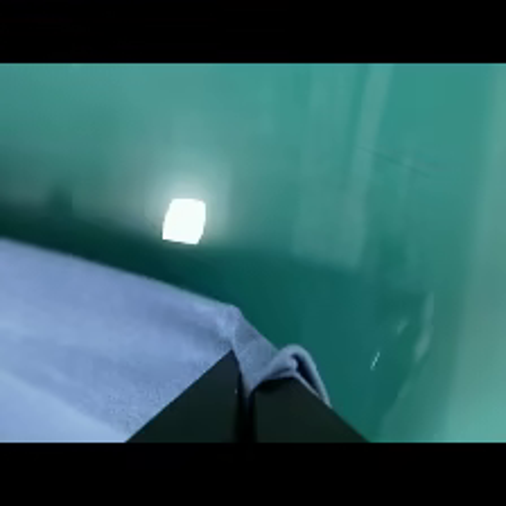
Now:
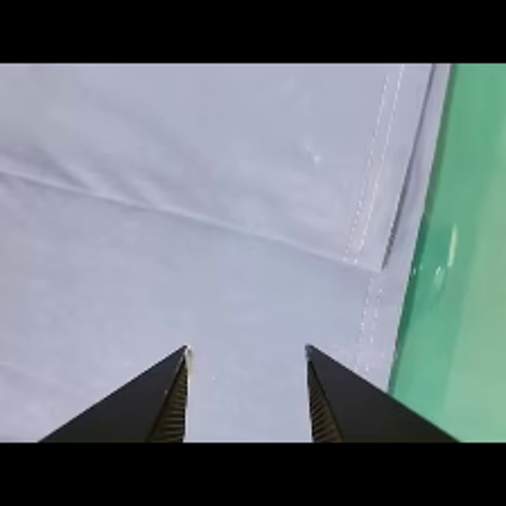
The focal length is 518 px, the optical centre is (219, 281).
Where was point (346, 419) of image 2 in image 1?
on the gripper
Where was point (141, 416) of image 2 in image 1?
on the gripper
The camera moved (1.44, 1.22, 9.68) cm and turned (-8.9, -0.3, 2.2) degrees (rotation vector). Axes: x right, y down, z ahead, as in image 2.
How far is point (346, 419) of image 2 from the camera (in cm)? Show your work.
Match in image 1: it moves with the camera, so can't triangulate
Estimated depth ≈ 12.7 cm
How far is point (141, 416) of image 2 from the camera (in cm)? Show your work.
Match in image 1: it moves with the camera, so can't triangulate
Estimated depth ≈ 11.6 cm
